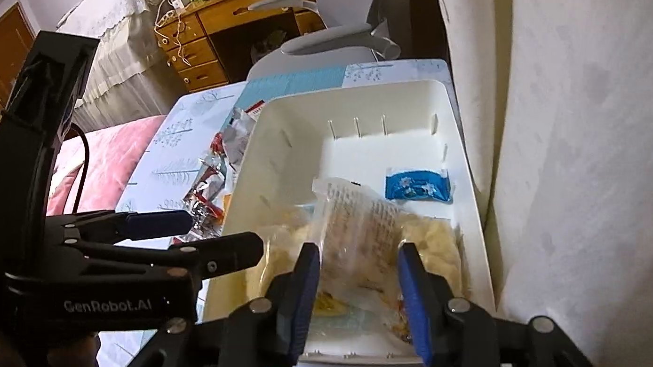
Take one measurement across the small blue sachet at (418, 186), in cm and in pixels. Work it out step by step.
Real size ≈ 3.8 cm
Edges: (418, 169), (418, 200)
Size in the image = 200 - 169 = 31 px
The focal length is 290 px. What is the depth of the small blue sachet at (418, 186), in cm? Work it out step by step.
Distance = focal length × real size / size in the image = 290 × 3.8 / 31 = 35.5 cm
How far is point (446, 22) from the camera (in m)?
0.158
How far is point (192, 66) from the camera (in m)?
1.343
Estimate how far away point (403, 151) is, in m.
0.395
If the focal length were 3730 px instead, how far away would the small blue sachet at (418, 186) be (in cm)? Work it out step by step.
Distance = focal length × real size / size in the image = 3730 × 3.8 / 31 = 457.2 cm
